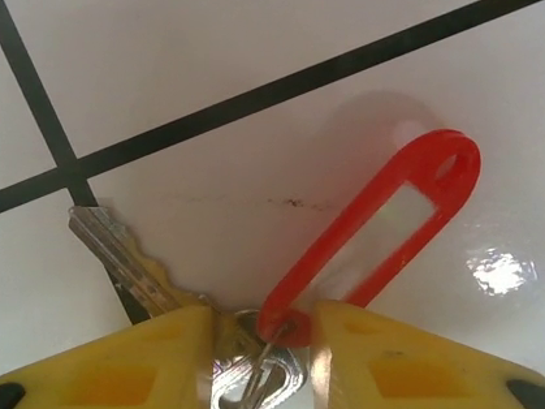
### The silver key at 122,266 closer than 2 inches to the fingertips?
A: No B: Yes
B: Yes

### What's the camera depth reading for the red plastic tag at 373,232?
A: 1.8 inches B: 0.9 inches C: 3.7 inches
C: 3.7 inches

### Can you confirm the red plastic tag at 373,232 lies to the right of the end effector?
A: No B: Yes
B: Yes

### In the tool frame, what's the up-or-down component of the offset to the red plastic tag at 373,232 from the tool axis?
up by 0.6 inches

